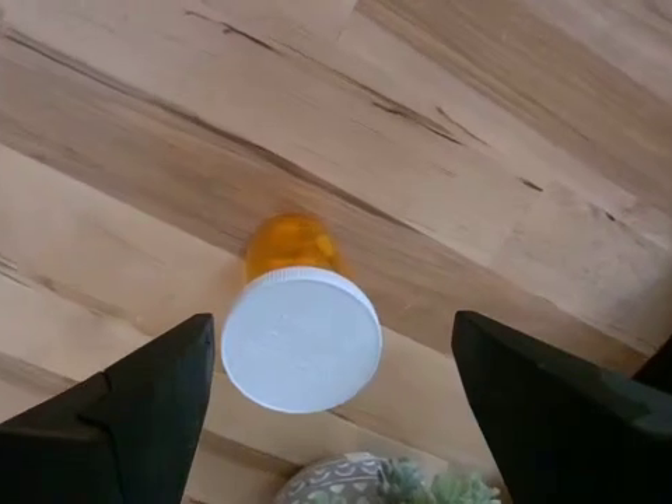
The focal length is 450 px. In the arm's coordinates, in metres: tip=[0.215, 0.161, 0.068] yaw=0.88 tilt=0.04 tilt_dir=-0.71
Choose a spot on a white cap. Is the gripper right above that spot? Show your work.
White cap: at (303, 329)
Spot straight below the gripper: (336, 298)
Offset right in the image ≈ -0.009 m
Offset up in the image ≈ -0.008 m
Image right, in the arm's axes = (cos(yaw), sin(yaw)) = (cos(0.88), sin(0.88)) = (0.637, 0.771)
Image up, in the arm's axes = (-sin(yaw), cos(yaw)) = (-0.771, 0.637)
Move = offset right × image right + offset up × image up = -0.009 × (0.637, 0.771) + (-0.008) × (-0.771, 0.637) = (0.000, -0.012) m
Goal = tip + move = (0.215, 0.161) + (0.000, -0.012) = (0.215, 0.149) m
Distance to move = √(0.000² + (-0.012)²) = 0.012 m
Lined up (within 0.02 m)? 0.012 < 0.02, so yes
